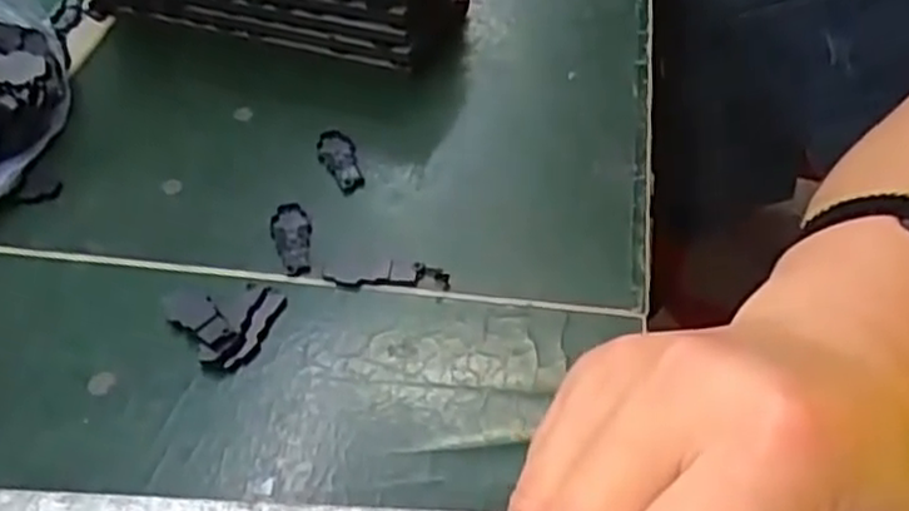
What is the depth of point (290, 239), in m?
0.358
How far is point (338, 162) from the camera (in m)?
0.390
